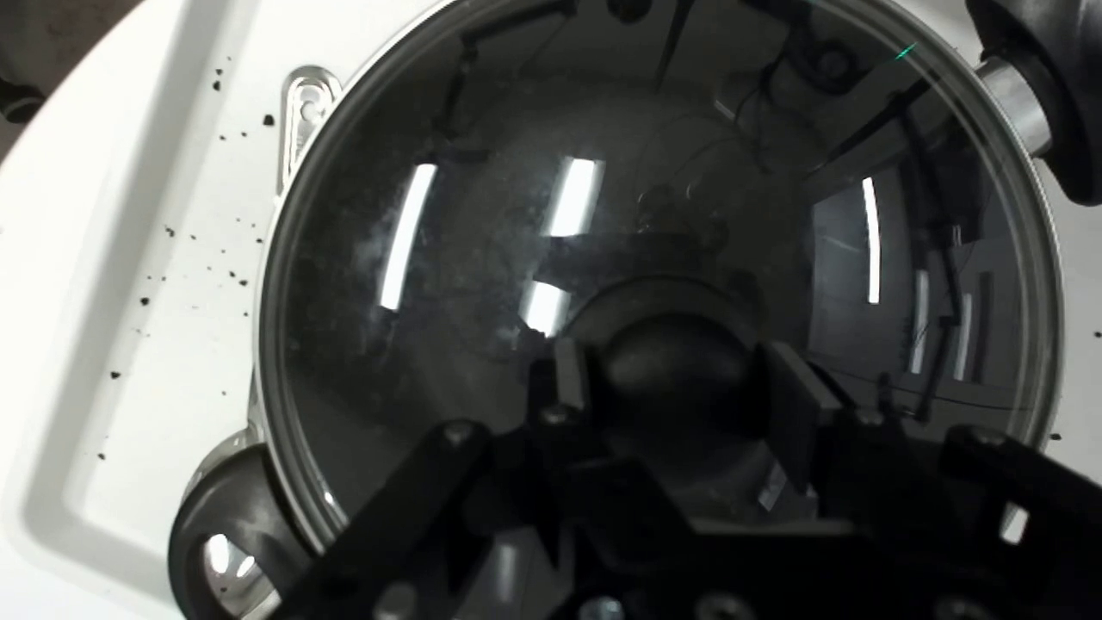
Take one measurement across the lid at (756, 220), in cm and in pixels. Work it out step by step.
Physical span ≈ 24.3 cm
Endpoints: (263, 291), (1036, 181)
Span in the image = √((1036 - 263)² + (291 - 181)²) = 781 px
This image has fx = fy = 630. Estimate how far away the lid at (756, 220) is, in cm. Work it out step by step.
Distance = focal length · physical span / span in the image = 630 · 24.3 / 781 = 19.6 cm
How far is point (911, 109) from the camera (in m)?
0.20
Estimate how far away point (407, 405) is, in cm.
21.0
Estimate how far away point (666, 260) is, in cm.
19.5
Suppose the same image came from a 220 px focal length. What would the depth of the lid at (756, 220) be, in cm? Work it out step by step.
Distance = focal length · physical span / span in the image = 220 · 24.3 / 781 = 6.8 cm
